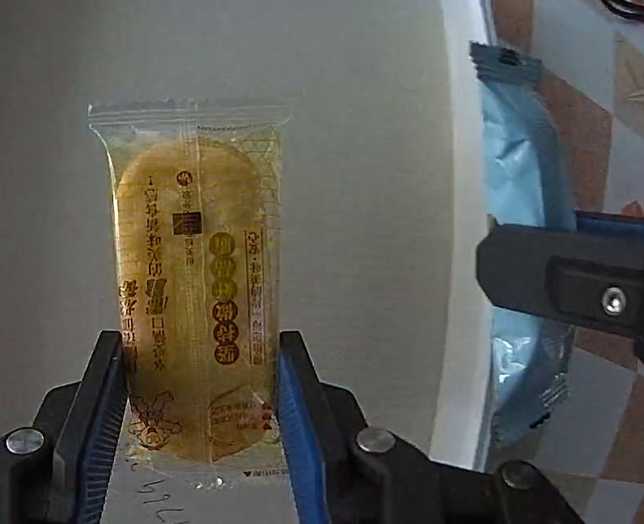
**Question:** The spot at (429, 337) is it farther from camera than the spot at (146, 500)? Return a boolean.
**Answer:** true

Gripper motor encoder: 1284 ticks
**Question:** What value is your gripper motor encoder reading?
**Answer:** My gripper motor encoder reads 1284 ticks.

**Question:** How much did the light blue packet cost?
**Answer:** Can't tell from a photo.

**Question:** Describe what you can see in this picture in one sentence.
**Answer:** My gripper's two jaws are around a clear-wrapped, golden snack with printed writing on it, over a pale surface, while a light blue packet lies off to the right beside another dark gripper-like part.

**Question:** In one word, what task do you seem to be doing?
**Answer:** Grasping

**Question:** Depth to the point @ (607, 124), please.
**Answer:** roughly 251 mm

